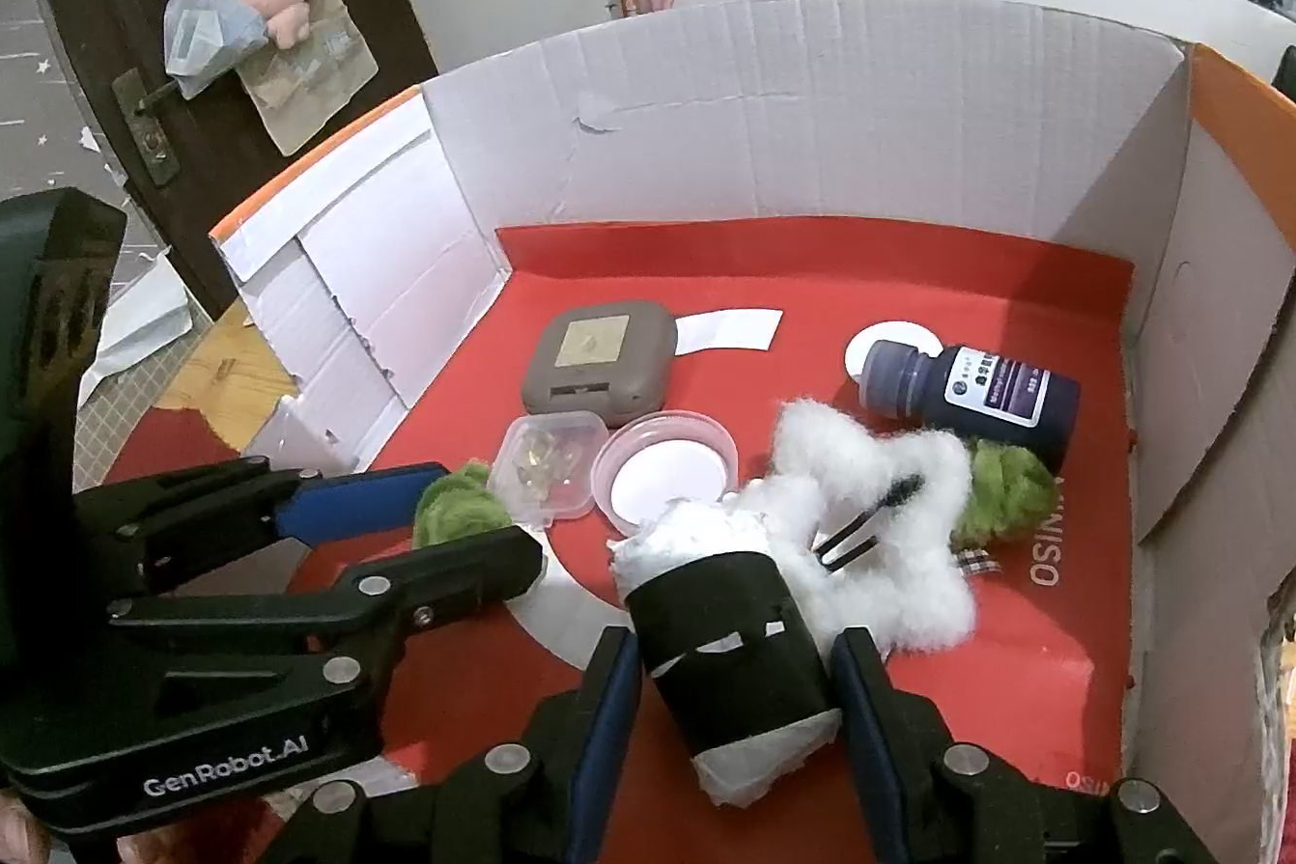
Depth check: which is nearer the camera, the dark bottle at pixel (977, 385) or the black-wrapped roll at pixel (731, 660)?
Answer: black-wrapped roll
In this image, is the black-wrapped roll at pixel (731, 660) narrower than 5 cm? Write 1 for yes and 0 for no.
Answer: 1
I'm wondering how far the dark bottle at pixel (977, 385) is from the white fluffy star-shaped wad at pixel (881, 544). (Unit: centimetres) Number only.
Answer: 5.0
